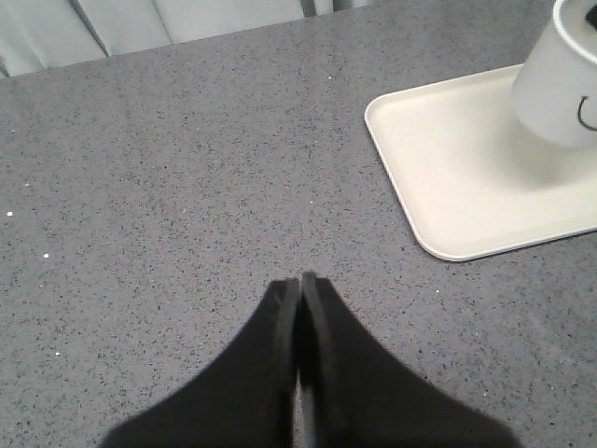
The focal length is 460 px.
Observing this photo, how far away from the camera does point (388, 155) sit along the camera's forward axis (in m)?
0.479

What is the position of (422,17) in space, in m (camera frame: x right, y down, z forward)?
(0.167, -0.252, 0.624)

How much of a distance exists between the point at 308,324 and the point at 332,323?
0.012m

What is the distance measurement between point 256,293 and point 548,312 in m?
0.238

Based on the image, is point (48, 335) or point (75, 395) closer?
point (75, 395)

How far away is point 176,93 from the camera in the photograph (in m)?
0.580

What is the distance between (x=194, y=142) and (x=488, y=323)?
1.161ft

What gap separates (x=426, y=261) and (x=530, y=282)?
83 millimetres

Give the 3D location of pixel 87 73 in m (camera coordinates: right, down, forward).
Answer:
(-0.286, -0.176, 0.623)

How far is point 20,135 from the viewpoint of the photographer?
1.846ft

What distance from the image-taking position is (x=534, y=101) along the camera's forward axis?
0.335 m

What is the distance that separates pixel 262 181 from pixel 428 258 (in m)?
0.184

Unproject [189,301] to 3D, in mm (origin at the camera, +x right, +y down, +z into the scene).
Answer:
(-96, 86, 404)

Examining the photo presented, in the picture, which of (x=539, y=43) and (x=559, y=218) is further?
(x=559, y=218)

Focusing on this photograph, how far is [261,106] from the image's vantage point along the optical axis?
21.65 inches

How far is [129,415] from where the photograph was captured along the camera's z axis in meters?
0.353

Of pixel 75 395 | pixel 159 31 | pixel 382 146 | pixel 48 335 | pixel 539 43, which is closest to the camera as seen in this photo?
pixel 539 43

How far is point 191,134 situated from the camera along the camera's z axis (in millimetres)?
532

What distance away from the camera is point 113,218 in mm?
470

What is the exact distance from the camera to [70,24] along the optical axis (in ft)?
1.959

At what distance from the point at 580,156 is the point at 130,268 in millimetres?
444

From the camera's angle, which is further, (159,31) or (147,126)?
(159,31)

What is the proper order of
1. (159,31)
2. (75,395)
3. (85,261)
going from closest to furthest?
(75,395) → (85,261) → (159,31)
